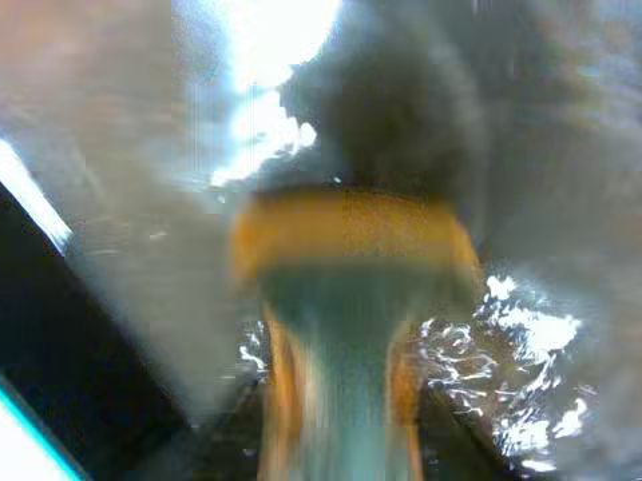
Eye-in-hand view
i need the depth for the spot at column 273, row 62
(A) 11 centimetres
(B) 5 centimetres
(A)
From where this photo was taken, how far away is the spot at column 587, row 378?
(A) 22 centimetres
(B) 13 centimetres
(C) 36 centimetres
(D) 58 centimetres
(B)
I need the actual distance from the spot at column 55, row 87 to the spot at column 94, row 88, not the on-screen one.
1 centimetre
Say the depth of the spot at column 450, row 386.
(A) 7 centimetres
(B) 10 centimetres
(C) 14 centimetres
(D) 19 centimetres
(C)
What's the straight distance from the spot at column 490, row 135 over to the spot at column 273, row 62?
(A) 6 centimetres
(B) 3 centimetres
(A)
